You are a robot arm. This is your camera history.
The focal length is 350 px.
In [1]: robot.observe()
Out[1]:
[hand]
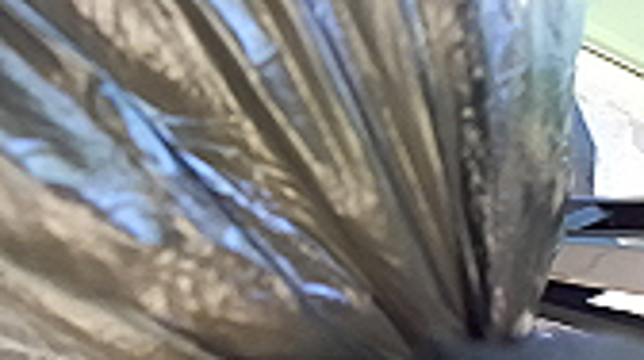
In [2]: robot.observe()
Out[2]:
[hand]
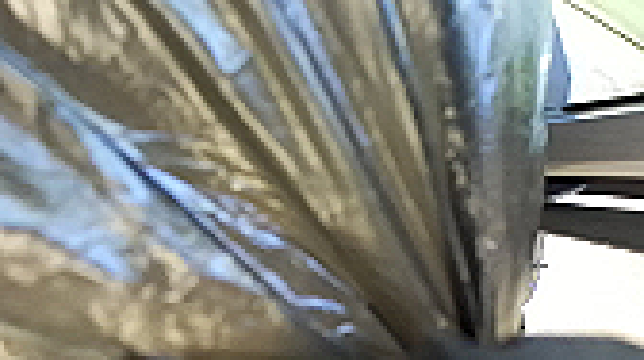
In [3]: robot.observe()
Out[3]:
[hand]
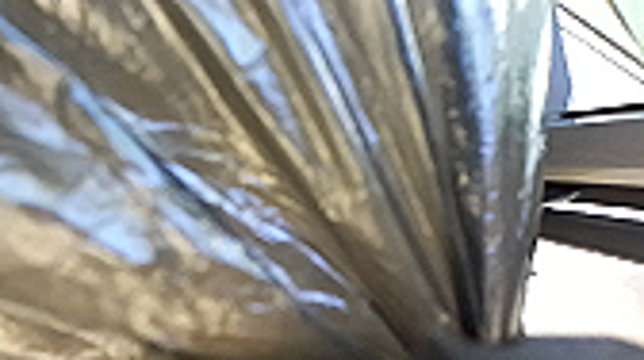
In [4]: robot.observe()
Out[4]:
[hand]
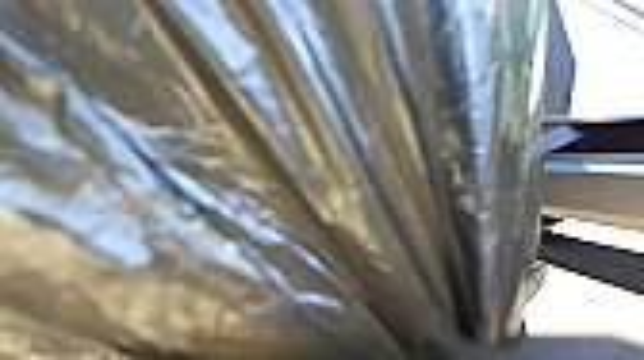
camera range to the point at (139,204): 7.5 centimeters
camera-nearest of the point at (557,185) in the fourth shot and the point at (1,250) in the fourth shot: The point at (1,250) in the fourth shot
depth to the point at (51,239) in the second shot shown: 9.3 centimeters
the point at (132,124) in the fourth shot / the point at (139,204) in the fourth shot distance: 1.7 centimeters
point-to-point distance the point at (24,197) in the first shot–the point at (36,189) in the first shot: 0.3 centimeters
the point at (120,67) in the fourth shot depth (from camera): 7.2 centimeters
